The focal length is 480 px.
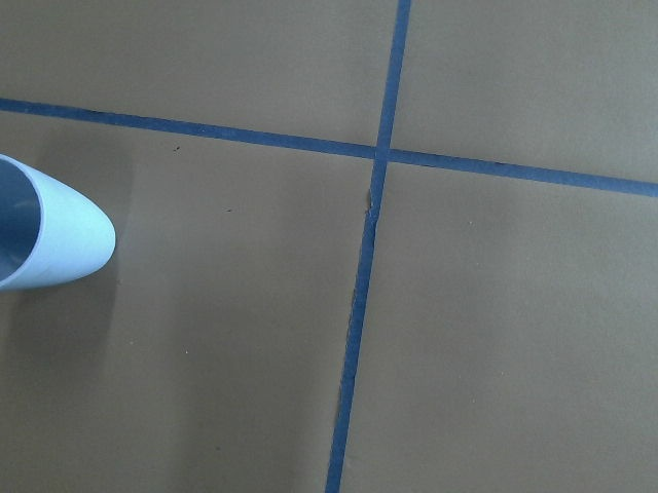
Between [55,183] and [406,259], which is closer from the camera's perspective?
[55,183]

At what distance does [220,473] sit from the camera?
0.349 meters

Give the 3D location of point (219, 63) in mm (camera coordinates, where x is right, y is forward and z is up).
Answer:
(-88, 378, 145)

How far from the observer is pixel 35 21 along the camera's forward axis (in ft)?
1.275

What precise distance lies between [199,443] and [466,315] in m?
0.218

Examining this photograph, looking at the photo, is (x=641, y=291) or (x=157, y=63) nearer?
(x=641, y=291)

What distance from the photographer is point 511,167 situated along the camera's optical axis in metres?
0.361

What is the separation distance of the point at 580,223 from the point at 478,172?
84mm

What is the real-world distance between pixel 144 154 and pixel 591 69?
354mm

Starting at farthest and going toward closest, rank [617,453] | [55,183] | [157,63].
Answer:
[157,63]
[617,453]
[55,183]

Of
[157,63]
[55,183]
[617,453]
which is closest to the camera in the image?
[55,183]

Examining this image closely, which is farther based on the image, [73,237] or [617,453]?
[617,453]

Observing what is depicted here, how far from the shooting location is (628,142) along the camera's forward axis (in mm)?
360

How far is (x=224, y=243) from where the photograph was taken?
0.365 meters

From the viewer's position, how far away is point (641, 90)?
0.363m

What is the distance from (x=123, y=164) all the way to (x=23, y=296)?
128mm

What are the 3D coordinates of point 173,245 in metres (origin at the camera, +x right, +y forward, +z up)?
(-0.121, 0.366, -0.001)

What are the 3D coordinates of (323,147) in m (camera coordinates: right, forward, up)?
(-0.005, 0.368, 0.076)

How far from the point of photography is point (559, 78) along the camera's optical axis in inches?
14.41

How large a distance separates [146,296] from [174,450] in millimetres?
116

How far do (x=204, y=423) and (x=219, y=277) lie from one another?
4.27 inches

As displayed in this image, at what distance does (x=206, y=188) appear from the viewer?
36.9cm

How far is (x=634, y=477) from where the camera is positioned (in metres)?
0.337
